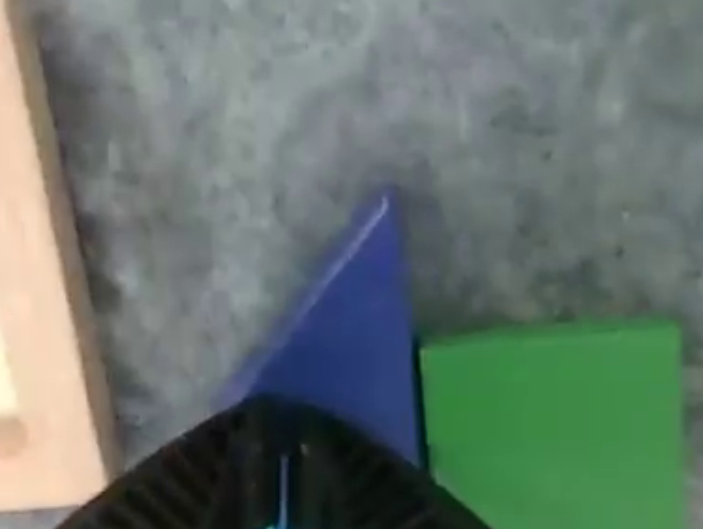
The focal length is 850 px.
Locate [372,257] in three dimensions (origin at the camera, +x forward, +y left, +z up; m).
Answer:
(0.109, -0.003, 0.001)

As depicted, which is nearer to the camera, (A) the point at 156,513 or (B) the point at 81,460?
(A) the point at 156,513

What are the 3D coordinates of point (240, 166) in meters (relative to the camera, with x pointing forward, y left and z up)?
(0.110, 0.014, 0.013)

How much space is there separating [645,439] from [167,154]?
74 millimetres

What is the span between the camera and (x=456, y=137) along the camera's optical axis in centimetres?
11.0

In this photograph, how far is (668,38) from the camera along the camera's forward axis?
107 millimetres

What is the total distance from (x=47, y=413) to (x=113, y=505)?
0.025m

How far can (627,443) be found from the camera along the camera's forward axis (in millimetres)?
117

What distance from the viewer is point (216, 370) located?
11.9 centimetres

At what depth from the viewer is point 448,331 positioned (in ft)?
0.391

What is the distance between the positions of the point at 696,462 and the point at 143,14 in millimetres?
99

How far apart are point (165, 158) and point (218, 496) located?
0.142ft

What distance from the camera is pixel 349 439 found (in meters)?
0.109

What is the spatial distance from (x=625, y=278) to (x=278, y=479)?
0.176ft

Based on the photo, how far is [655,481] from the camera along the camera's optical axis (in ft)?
0.388

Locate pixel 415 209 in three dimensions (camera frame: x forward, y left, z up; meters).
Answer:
(0.113, -0.008, 0.007)

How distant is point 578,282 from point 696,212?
0.017 m

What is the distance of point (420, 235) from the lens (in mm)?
114

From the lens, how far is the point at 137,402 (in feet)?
0.397
